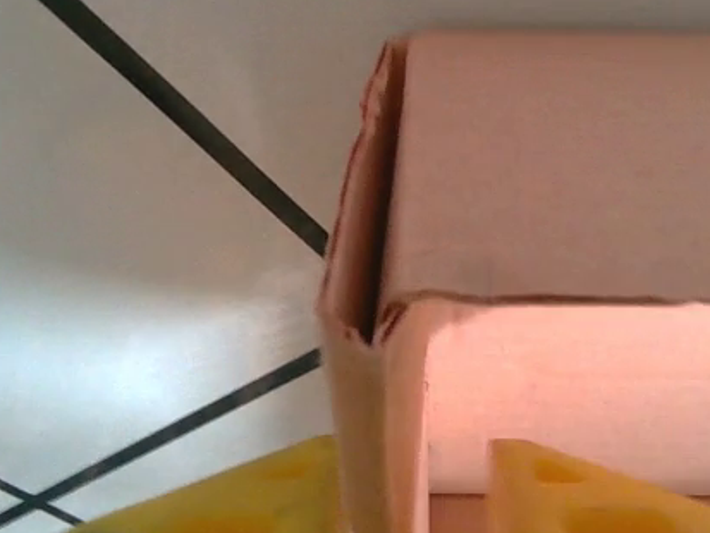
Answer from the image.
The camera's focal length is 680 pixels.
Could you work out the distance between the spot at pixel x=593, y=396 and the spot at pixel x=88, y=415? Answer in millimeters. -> about 93 millimeters
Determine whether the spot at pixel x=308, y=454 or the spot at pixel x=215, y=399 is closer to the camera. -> the spot at pixel x=308, y=454
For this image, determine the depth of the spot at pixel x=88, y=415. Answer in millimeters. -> about 134 millimeters
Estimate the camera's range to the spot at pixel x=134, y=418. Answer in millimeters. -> about 133 millimeters
